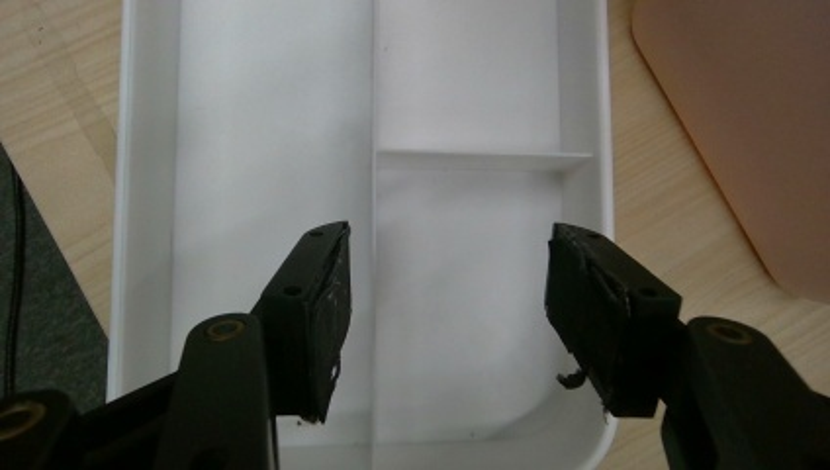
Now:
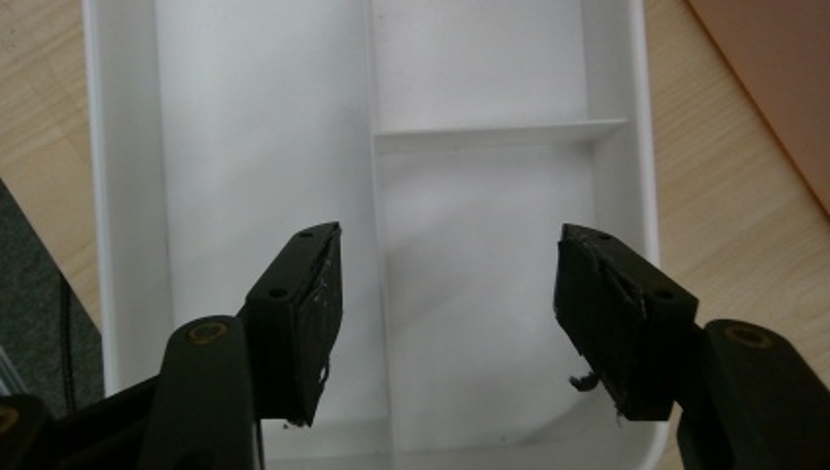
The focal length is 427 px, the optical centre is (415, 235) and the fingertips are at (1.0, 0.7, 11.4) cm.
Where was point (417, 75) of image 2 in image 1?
[416, 101]
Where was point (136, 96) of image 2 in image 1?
[157, 98]
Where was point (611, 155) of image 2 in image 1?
[578, 184]
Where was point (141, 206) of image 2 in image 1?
[154, 199]
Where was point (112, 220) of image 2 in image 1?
[130, 209]
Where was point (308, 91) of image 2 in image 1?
[316, 106]
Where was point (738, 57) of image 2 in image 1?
[684, 111]
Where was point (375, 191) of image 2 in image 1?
[374, 201]
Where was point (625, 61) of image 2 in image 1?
[592, 106]
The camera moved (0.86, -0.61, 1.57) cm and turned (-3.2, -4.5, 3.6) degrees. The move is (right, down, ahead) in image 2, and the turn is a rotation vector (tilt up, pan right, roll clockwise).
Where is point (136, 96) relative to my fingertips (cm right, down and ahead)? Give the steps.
Same point in image 1: (157, 98)
Lens distortion: small
Corrected for the turn = (157, 98) rotated by (3.2, 4.5, -3.6) degrees = (188, 93)
Shift in x = 188 - 136 = 52 px
Pixels from centre = 188 - 415 = -227 px
Depth = (focal length * move right - pixels from centre * move ahead) / shift = (427 * 0.86 - (-227) * 1.57) / 52 = (367.22 - (-356.39)) / 52 = 723.61 / 52 = 13.9 cm
Right of the camera = (x - centre x) * depth / focal length = (136 - 415) * 13.9 / 427 = -9.1 cm
Down from the camera = (y - centre y) * depth / focal length = (96 - 235) * 13.9 / 427 = -4.5 cm
From the fingertips = (right, down, depth) - fingertips = (-9.1, -4.5, 13.9) - (1.0, 0.7, 11.4) = (-10.1, -5.2, 2.5) cm
Between the fingers? no
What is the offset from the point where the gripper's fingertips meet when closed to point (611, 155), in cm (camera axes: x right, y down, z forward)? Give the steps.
Same point in image 1: (578, 184)
Lens distortion: small
Corrected for the turn = (578, 184) rotated by (3.2, 4.5, -3.6) degrees = (615, 146)
Shift in y = 146 - 155 = -9 px, too small to triangulate
Depth ~ 13.9 cm
Right of the camera = (x - centre x) * depth / focal length = (611 - 415) * 13.9 / 427 = 6.4 cm
Down from the camera = (y - centre y) * depth / focal length = (155 - 235) * 13.9 / 427 = -2.6 cm
From the fingertips = (right, down, depth) - fingertips = (6.4, -2.6, 13.9) - (1.0, 0.7, 11.4) = (5.4, -3.3, 2.5) cm
Between the fingers? no
